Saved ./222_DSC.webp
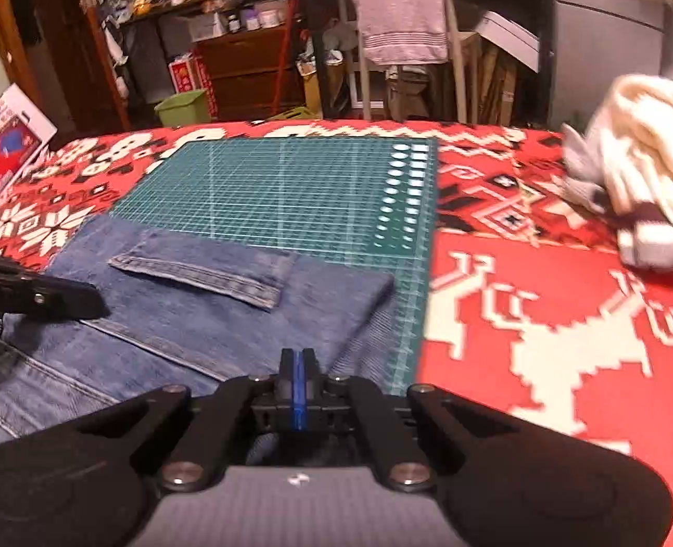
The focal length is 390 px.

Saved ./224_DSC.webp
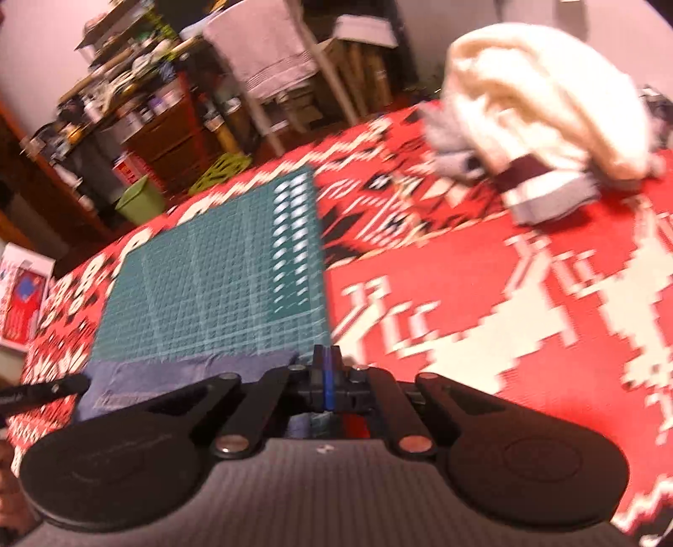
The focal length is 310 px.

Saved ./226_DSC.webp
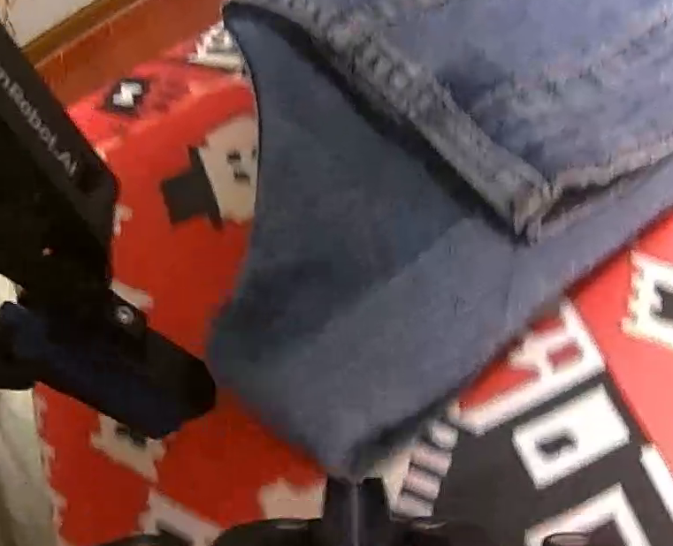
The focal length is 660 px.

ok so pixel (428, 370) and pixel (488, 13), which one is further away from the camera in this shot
Pixel (488, 13).
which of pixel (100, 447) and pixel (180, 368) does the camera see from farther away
Pixel (100, 447).
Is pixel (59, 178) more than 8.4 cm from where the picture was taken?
Yes.
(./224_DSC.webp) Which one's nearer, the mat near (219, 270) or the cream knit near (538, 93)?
The cream knit.
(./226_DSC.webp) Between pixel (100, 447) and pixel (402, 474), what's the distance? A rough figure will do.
10 cm.
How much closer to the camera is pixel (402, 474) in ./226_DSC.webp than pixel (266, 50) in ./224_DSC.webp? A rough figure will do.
66 cm.
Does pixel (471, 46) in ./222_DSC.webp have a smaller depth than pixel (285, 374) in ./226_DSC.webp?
No.
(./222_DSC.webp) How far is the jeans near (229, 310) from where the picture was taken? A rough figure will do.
19 cm.
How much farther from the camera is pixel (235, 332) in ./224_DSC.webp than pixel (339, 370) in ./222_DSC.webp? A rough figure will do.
6 cm.
